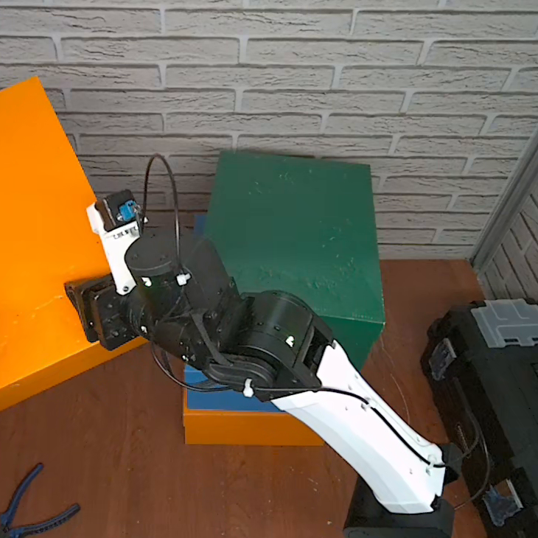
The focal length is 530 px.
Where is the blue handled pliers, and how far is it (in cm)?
(3, 531), 83.7 cm
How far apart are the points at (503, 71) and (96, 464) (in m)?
0.985
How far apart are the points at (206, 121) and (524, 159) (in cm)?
63.9
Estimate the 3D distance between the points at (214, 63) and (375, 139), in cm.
35.7
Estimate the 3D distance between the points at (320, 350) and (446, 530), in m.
0.200
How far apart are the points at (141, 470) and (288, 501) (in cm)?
25.3
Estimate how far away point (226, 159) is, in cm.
88.9
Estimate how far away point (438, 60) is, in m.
0.922
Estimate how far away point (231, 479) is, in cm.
90.5
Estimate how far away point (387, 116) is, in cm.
101.1
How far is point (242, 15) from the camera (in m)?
0.863
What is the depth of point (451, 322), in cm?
91.7
